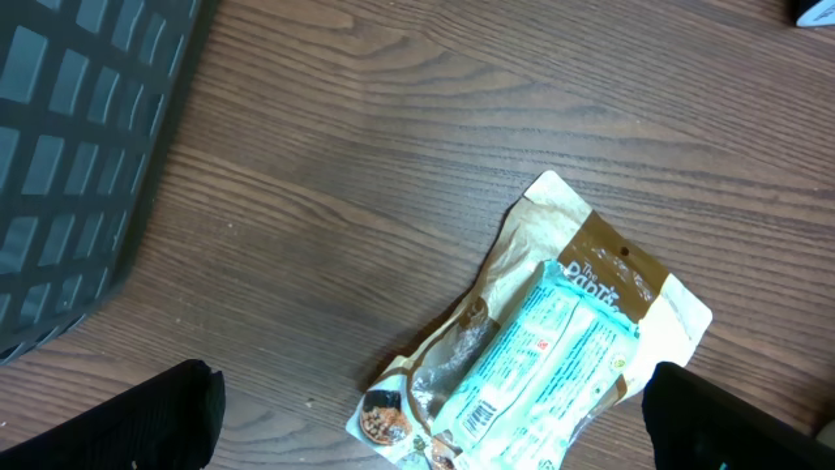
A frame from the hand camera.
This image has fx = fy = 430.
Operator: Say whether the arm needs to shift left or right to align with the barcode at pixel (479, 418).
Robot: Right
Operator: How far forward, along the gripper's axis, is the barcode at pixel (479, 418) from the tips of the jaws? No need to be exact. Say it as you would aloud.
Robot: Four inches
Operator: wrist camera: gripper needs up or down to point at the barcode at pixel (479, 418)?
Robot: Down
